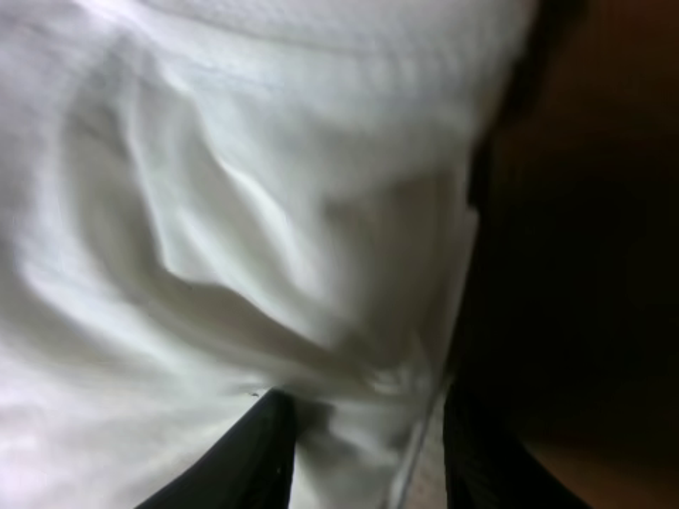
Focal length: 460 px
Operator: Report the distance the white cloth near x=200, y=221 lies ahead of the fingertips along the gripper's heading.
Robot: 17 millimetres
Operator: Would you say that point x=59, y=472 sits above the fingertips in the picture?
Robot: no
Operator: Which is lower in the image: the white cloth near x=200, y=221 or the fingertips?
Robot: the fingertips
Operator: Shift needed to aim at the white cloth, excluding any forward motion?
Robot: 35 millimetres to the left; 37 millimetres up
